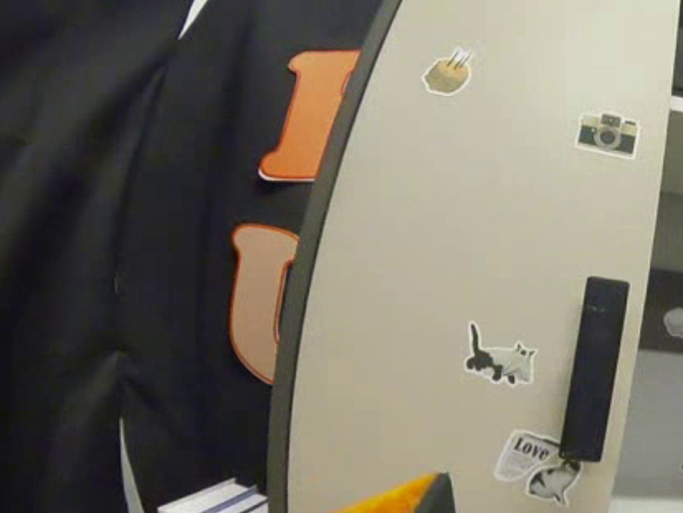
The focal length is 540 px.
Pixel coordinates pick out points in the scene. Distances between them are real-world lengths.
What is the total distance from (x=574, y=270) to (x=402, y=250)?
0.132 m

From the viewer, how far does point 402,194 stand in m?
0.412

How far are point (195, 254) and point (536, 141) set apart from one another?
862mm

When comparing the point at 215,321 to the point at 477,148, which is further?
the point at 215,321

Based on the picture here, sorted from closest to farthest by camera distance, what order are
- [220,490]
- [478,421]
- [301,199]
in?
[478,421], [220,490], [301,199]

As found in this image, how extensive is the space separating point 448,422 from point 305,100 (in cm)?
84.6

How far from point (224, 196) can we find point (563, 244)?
2.791ft

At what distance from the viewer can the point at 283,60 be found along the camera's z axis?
1089 millimetres

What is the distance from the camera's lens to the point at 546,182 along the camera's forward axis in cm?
37.5

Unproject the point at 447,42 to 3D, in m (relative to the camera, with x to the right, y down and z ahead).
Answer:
(0.079, -0.211, 0.423)

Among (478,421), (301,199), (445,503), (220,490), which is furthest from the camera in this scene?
(301,199)

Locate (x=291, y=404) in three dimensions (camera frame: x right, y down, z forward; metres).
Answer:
(-0.050, 0.135, 0.427)

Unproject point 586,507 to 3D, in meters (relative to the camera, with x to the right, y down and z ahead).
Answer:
(0.164, 0.225, 0.336)

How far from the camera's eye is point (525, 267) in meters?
0.372

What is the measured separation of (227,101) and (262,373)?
0.638m

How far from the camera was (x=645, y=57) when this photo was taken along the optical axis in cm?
36.3

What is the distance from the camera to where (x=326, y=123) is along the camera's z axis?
40.27 inches

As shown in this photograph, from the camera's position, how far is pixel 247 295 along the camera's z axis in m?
1.054

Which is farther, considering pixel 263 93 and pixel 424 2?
pixel 263 93

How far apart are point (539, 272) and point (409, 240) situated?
0.339 ft

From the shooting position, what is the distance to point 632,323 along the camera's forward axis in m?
0.333

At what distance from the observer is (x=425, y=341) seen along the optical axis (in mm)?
391

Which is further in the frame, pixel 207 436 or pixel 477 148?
pixel 207 436
